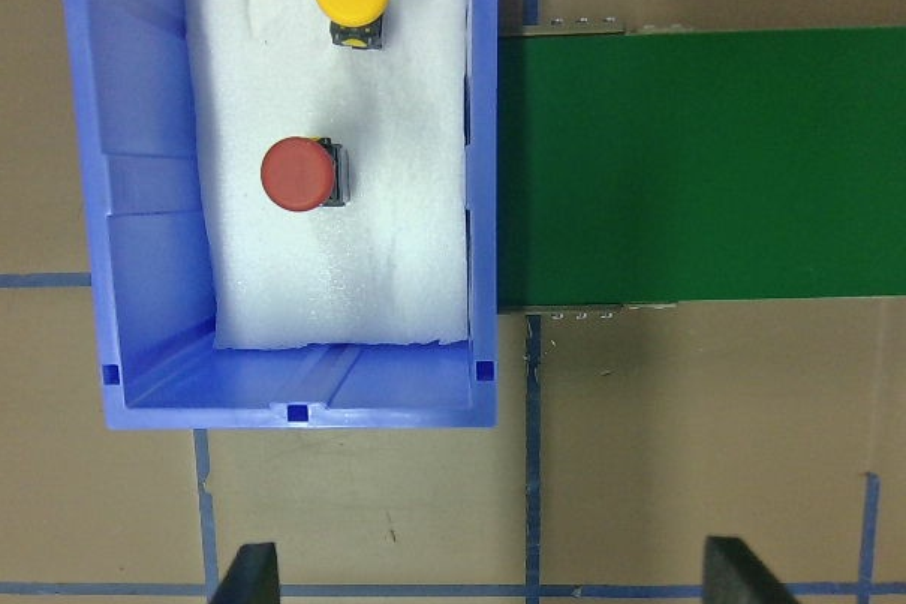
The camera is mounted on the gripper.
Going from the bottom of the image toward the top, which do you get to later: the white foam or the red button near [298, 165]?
the red button
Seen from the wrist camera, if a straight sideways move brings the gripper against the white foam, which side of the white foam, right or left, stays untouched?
left
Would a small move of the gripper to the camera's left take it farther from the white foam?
no
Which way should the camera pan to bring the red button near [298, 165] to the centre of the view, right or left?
left
